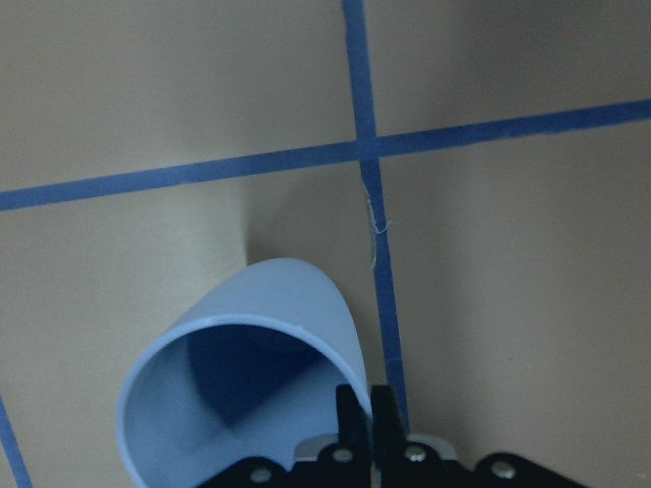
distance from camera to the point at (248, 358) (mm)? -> 241
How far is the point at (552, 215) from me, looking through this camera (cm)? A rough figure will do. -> 24
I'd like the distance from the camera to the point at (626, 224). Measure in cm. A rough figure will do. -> 24
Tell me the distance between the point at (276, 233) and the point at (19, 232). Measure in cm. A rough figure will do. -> 14
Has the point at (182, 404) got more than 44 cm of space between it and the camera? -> No
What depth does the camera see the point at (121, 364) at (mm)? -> 274
